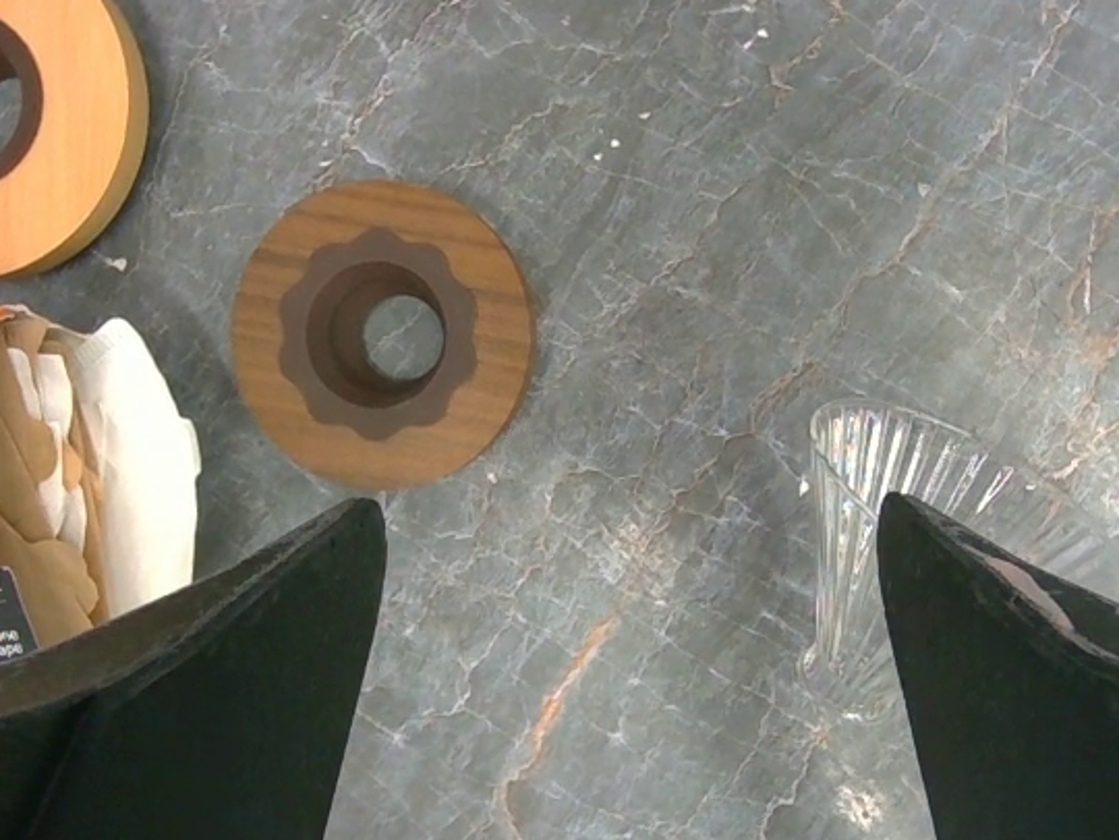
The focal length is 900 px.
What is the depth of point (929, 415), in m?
0.30
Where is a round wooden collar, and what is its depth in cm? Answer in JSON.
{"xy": [376, 243], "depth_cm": 28.6}
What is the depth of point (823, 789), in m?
0.30
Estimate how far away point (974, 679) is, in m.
0.11
